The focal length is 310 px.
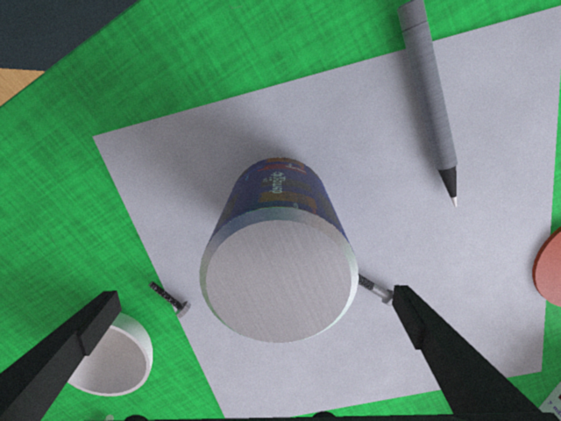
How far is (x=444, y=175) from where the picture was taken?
226mm

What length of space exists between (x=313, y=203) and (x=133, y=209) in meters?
0.164

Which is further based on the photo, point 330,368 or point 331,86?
point 330,368

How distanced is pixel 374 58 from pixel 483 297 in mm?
225

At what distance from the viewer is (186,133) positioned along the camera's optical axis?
225 millimetres

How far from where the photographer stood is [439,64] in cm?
20.9

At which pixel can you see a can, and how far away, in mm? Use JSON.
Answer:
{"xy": [279, 256], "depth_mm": 137}

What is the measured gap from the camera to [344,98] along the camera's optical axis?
8.53 inches

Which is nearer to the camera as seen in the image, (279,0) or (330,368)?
(279,0)

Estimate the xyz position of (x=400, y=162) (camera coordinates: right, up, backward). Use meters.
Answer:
(0.089, 0.036, -0.233)

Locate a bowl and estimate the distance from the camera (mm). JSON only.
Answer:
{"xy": [117, 360], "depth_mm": 293}

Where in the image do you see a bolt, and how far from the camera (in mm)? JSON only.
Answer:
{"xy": [376, 289], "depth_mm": 263}

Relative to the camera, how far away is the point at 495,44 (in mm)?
205

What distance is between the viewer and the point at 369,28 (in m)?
0.202

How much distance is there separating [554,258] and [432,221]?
0.109 metres

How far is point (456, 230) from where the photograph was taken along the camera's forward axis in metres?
0.254

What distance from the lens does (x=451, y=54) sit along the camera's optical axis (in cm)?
20.7

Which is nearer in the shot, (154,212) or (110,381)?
(154,212)

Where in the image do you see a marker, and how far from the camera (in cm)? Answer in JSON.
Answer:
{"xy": [429, 91], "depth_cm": 20.2}

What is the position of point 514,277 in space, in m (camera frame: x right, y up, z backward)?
(0.202, -0.058, -0.271)

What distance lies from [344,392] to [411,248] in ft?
0.563
